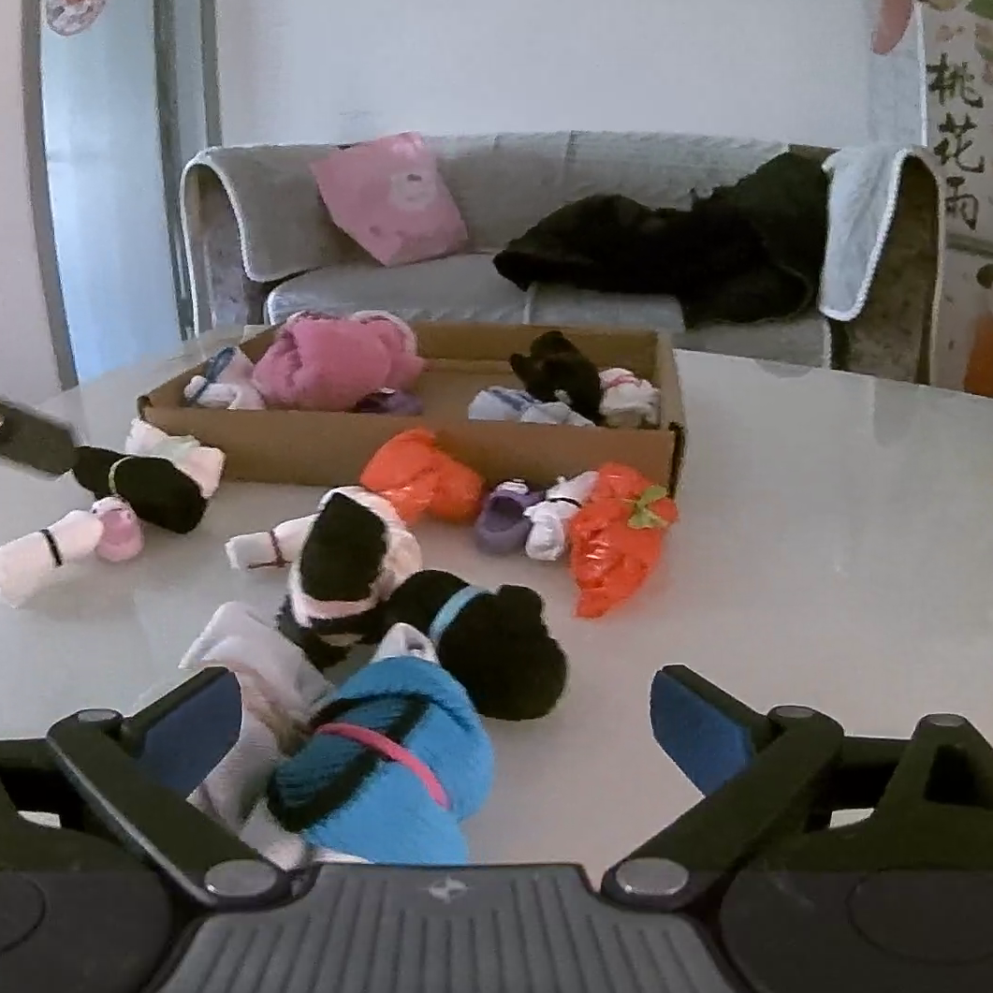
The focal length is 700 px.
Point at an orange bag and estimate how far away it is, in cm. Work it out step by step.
Position in the image: (620, 528)
Edge pixels: (571, 524), (652, 566)
Apparent size = √((652 − 571)² + (566 − 524)²) = 91 px
Actual size ≈ 3.8 cm
Distance = focal length × actual size ÷ apparent size = 700 × 3.8 ÷ 91 = 29.2 cm
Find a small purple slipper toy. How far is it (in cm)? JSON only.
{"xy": [500, 532], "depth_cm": 32.3}
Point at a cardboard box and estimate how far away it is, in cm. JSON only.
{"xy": [271, 447], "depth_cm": 38.7}
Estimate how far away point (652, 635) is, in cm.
26.4
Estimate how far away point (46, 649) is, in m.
0.265
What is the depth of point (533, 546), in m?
0.310
